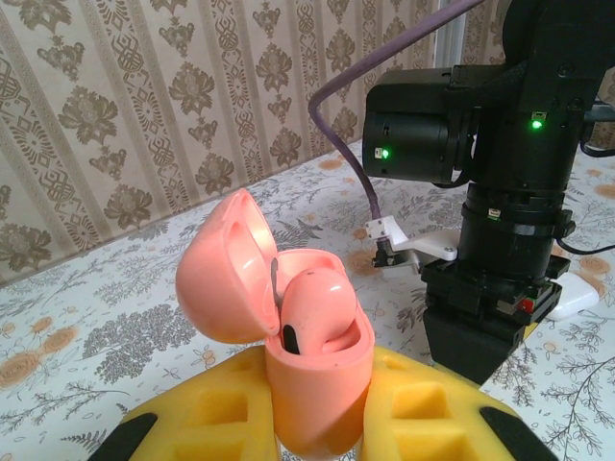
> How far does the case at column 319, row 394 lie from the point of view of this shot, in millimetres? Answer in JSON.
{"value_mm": 65}
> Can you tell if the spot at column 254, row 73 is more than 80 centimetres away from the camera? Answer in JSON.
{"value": false}
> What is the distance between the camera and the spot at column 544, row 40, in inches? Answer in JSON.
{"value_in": 7}
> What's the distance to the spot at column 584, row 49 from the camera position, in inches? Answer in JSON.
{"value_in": 7}
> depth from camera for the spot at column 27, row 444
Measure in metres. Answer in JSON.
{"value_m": 0.30}
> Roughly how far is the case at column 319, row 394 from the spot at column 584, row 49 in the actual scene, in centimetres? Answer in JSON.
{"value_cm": 19}
